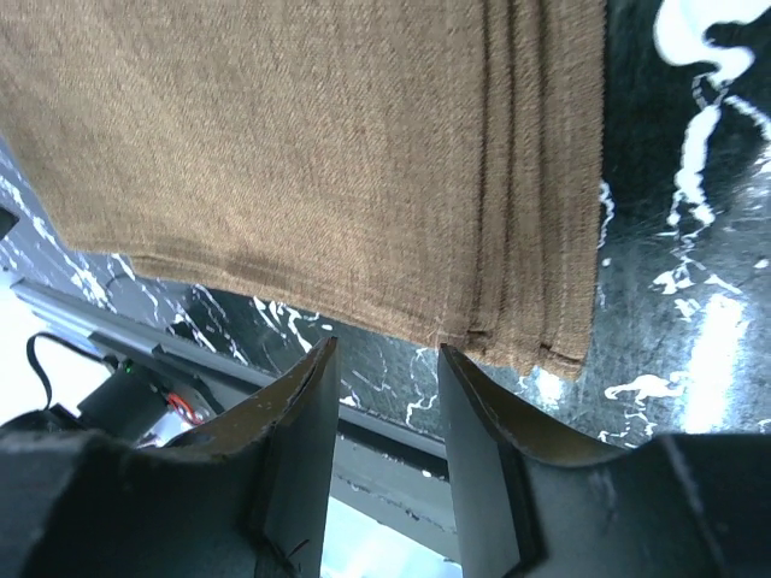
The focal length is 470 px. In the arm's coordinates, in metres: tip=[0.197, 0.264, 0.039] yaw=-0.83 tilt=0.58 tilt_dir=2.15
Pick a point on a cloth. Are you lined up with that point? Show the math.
Cloth: at (378, 165)
Going straight down, the gripper lands at: (423, 308)
Gap right in the image ≈ -0.016 m
Gap up in the image ≈ 0.050 m
Image right, in the arm's axes = (cos(yaw), sin(yaw)) = (cos(-0.83), sin(-0.83)) = (0.675, -0.738)
Image up, in the arm's axes = (-sin(yaw), cos(yaw)) = (0.738, 0.675)
Move = gap right · image right + gap up · image up = -0.016 · (0.675, -0.738) + 0.050 · (0.738, 0.675) = (0.026, 0.046) m
New position = tip + move = (0.197, 0.264) + (0.026, 0.046) = (0.223, 0.310) m
Length of the move = √(0.026² + 0.046²) = 0.053 m
Lined up (within 0.02 m)? 0.053 ≥ 0.02, so no
